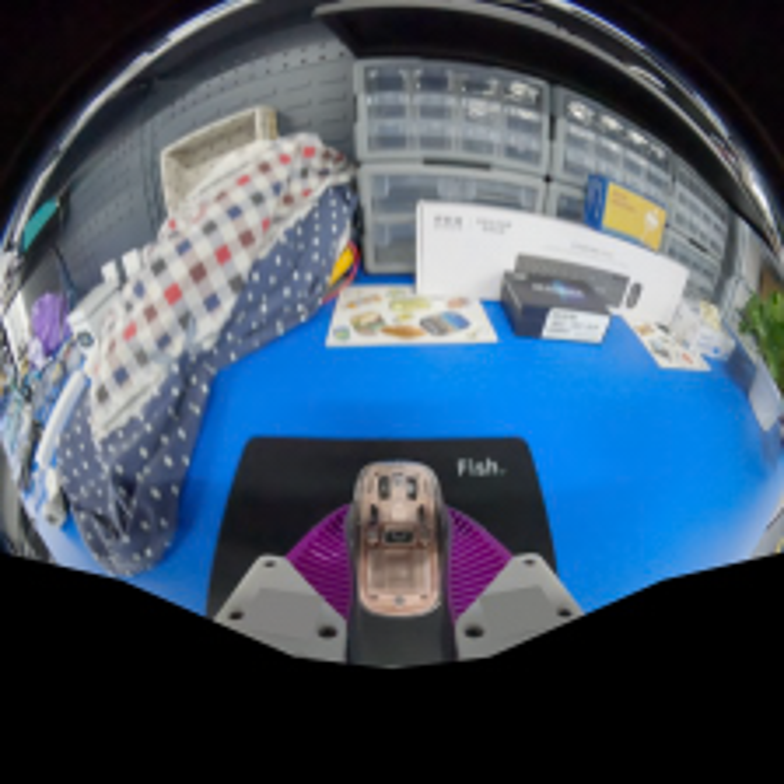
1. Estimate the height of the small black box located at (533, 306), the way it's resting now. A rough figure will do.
Approx. 55 mm.
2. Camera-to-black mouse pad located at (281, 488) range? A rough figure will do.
Approx. 233 mm.
